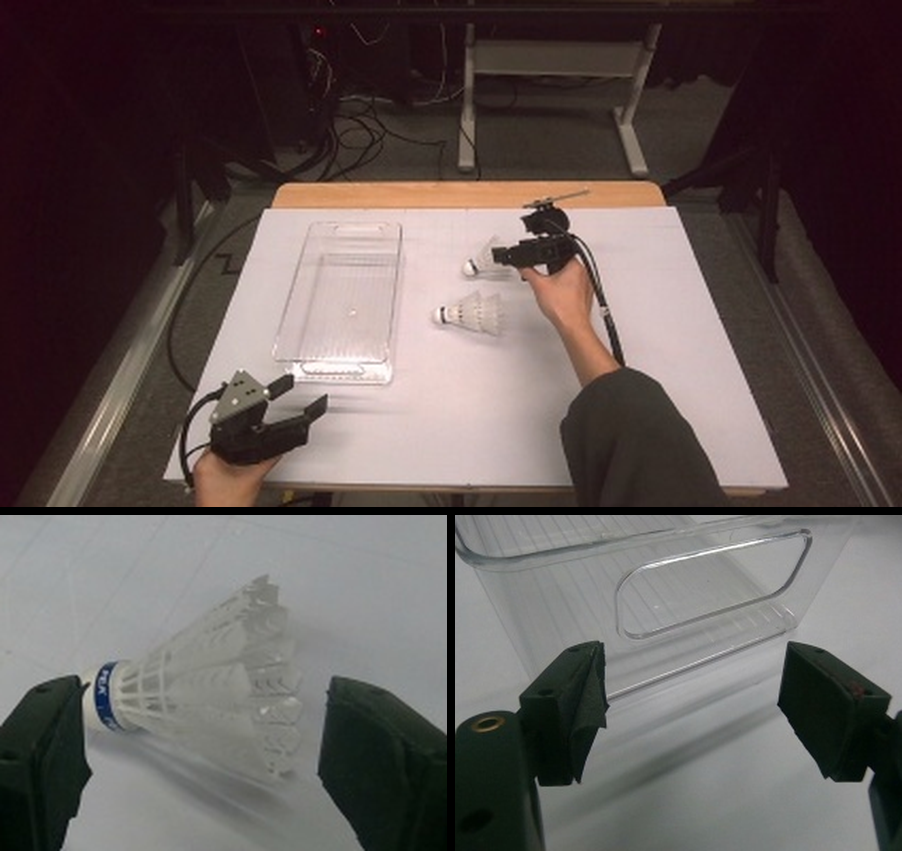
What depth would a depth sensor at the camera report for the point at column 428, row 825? Roughly 7.7 centimeters from the viewpoint.
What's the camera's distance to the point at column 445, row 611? The point at column 445, row 611 sits about 19.5 centimeters away.
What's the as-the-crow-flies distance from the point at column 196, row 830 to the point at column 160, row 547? Approximately 13.1 centimeters.
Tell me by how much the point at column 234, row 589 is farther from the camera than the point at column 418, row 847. Something like 13.3 centimeters.
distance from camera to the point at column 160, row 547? Close to 22.7 centimeters.
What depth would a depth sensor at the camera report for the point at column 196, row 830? I'd estimate 16.6 centimeters.
